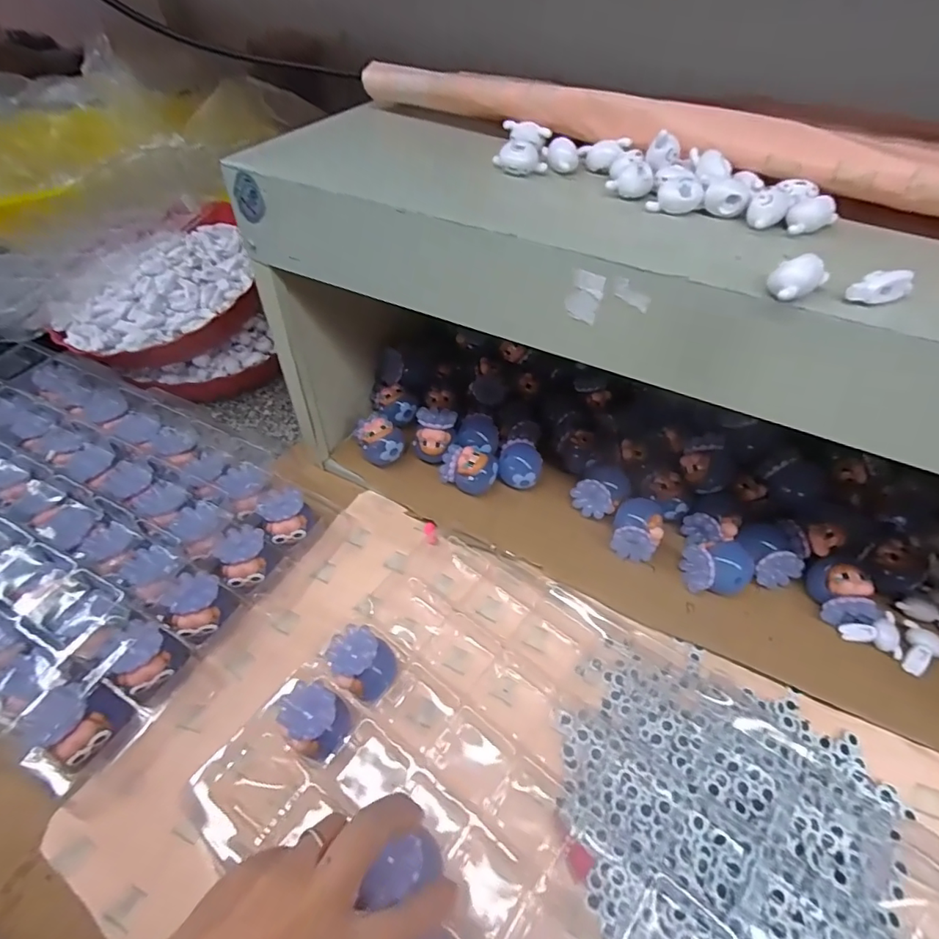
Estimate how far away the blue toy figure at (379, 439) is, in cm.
50.7
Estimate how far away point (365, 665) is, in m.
0.34
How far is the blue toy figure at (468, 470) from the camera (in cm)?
48.7
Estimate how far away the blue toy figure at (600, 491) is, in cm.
47.5
